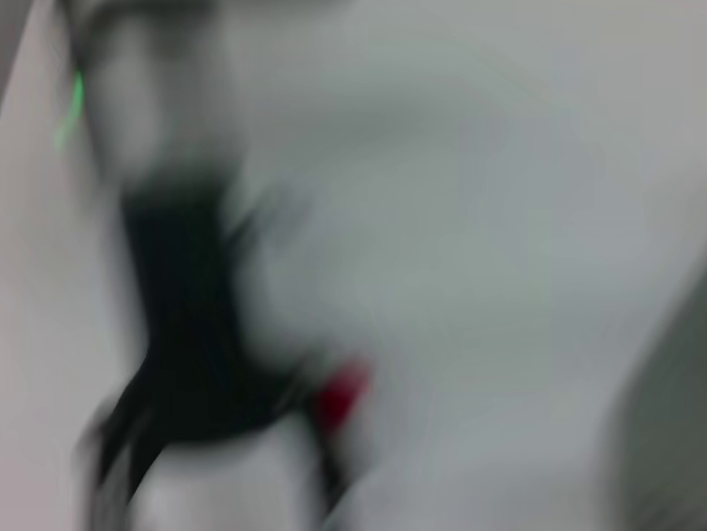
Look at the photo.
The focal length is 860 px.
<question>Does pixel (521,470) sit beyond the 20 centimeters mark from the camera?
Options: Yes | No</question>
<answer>Yes</answer>
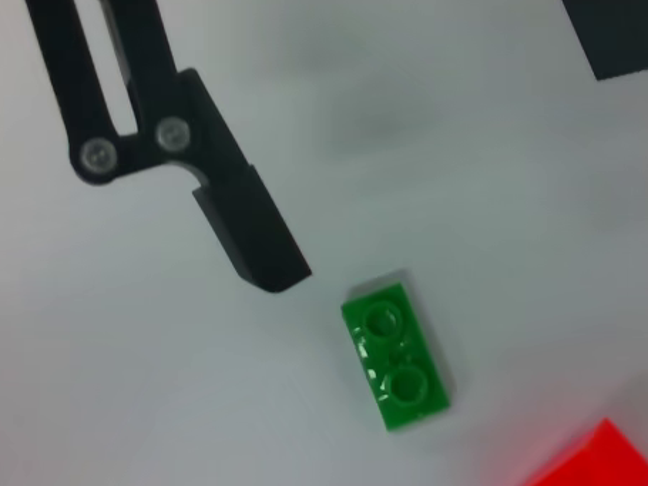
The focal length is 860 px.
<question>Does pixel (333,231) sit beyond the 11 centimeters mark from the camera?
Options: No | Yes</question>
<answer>Yes</answer>
